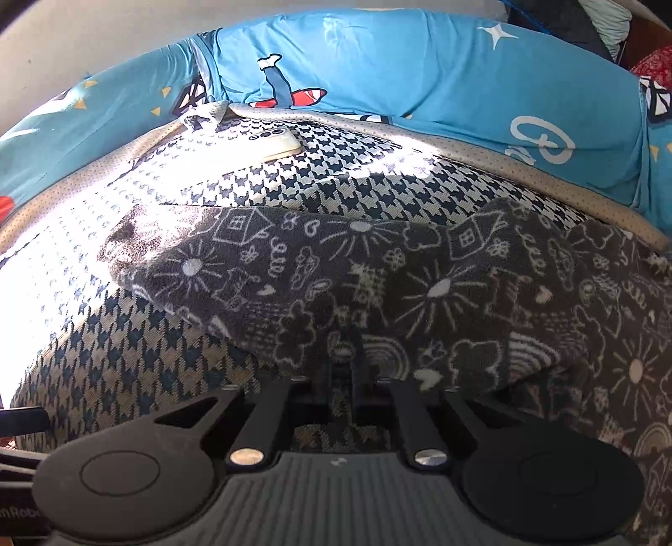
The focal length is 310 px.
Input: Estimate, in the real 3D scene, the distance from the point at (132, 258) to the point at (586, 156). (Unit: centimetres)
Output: 45.8 centimeters
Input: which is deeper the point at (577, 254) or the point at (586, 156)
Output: the point at (586, 156)
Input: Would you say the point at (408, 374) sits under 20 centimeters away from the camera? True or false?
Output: true
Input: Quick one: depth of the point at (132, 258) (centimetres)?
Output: 22.4 centimeters
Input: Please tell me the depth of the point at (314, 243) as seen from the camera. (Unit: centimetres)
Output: 22.0 centimeters
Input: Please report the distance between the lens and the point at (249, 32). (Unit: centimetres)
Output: 37.0 centimeters
